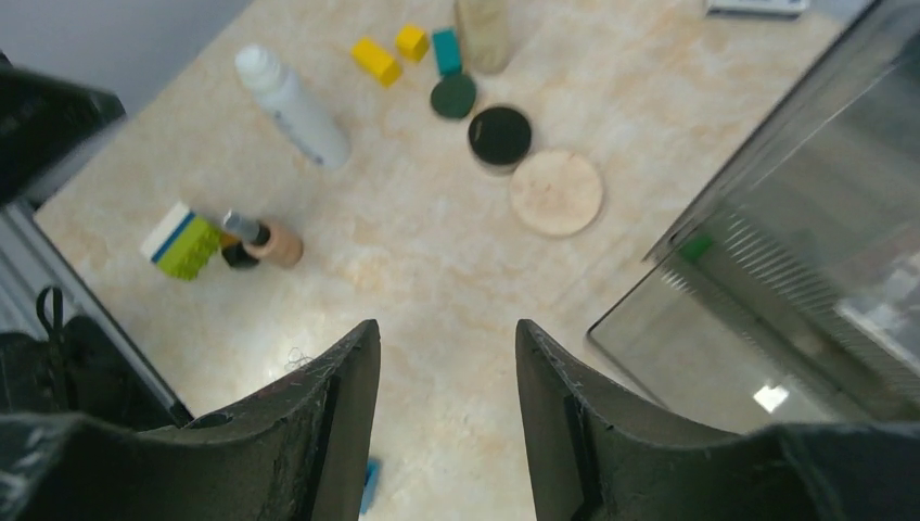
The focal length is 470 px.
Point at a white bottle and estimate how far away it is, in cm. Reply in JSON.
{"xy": [292, 105], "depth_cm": 38.7}
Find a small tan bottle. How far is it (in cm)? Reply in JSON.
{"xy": [272, 244], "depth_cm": 42.5}
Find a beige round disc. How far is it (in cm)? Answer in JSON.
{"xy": [557, 187], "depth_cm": 44.0}
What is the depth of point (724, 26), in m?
0.472
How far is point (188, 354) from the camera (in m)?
0.466
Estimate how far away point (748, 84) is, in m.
0.453
